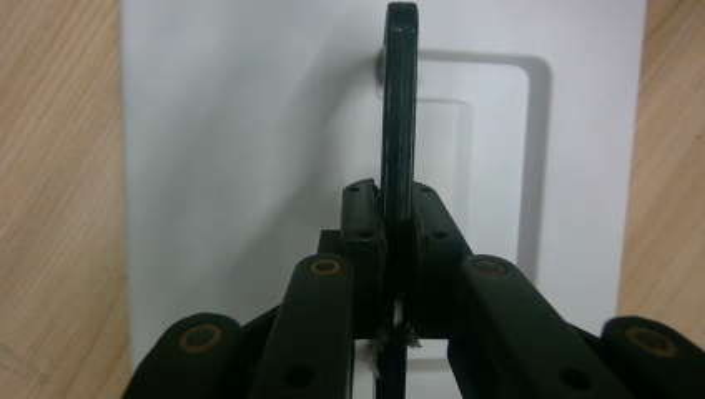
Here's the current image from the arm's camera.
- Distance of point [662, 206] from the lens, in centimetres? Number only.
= 15.6
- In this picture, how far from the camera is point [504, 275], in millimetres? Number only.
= 70
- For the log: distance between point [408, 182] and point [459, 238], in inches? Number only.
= 0.7
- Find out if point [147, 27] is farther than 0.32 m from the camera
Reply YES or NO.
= NO.
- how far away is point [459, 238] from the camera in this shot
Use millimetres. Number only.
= 80
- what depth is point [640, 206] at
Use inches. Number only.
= 6.1
